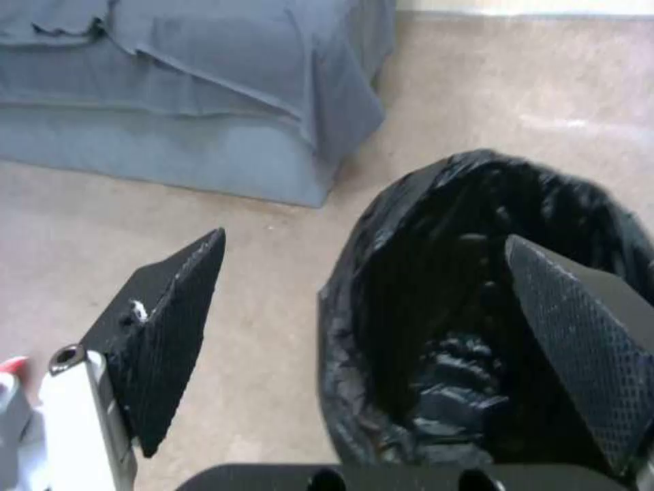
Report the depth value at the point at (305, 81). (Unit: mm)
~512mm

Report the depth value at the point at (310, 88). (Unit: mm)
~513mm

Report the depth value at the point at (278, 321). (Unit: mm)
~574mm

Report the depth value at the point at (56, 281). (Unit: mm)
~717mm

Report the depth value at the point at (253, 341). (Unit: mm)
~562mm

Report the depth value at the point at (451, 282). (Unit: mm)
~404mm

What distance separates the point at (63, 328) from the camera? (Unit: mm)
~643mm

Between the point at (310, 88) and the point at (278, 321), what's the distance? (Unit: mm)
~292mm

